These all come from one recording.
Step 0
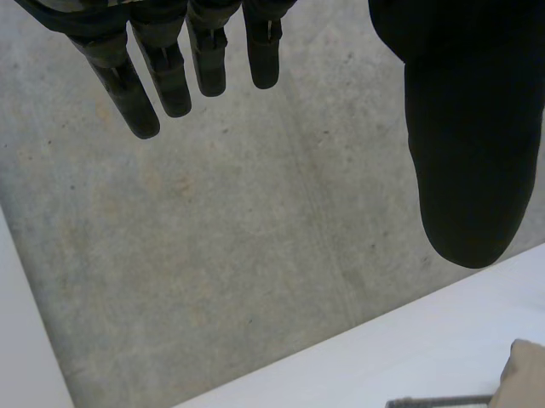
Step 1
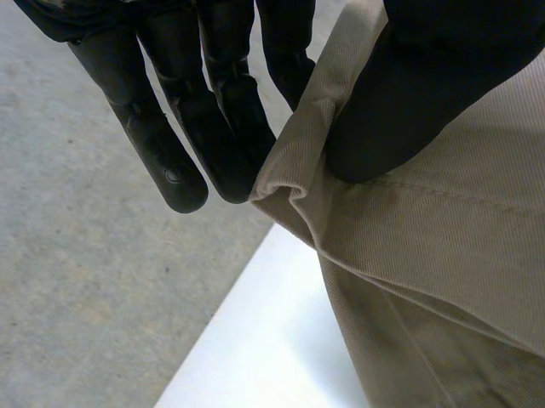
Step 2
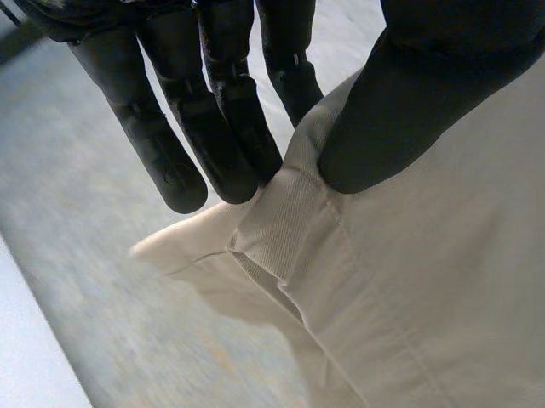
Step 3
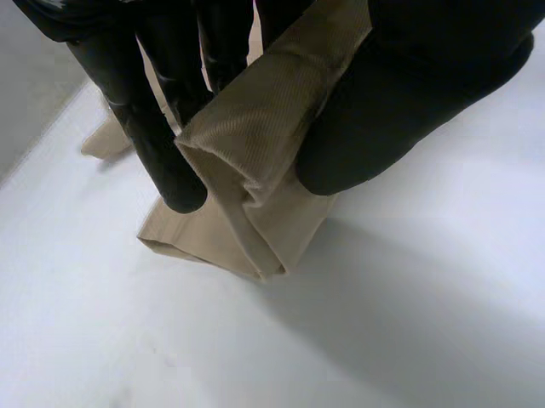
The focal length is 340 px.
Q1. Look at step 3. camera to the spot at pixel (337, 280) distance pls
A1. Around 18.1 centimeters

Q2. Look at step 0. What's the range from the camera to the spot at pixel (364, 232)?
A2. Around 74.5 centimeters

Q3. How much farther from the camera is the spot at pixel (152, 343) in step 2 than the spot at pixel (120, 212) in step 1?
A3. 12.9 centimeters

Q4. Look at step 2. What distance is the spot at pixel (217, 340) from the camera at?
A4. Around 59.5 centimeters

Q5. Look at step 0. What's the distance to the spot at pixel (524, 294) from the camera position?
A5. Around 62.7 centimeters

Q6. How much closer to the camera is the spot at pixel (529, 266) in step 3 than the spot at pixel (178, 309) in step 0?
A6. 52.4 centimeters

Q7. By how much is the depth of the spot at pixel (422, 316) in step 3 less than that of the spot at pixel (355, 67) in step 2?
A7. 66.5 centimeters

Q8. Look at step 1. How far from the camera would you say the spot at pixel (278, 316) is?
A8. Around 34.3 centimeters

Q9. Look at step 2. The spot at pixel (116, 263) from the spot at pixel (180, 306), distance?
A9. Around 17.5 centimeters

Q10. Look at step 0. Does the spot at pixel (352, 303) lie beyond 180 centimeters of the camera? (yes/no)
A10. No

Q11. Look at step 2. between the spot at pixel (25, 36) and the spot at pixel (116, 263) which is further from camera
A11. The spot at pixel (25, 36)

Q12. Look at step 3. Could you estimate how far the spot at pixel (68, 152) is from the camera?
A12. Around 49.8 centimeters

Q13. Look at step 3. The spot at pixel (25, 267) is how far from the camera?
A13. Around 37.8 centimeters

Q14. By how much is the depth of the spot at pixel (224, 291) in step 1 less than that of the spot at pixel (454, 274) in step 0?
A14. 25.5 centimeters

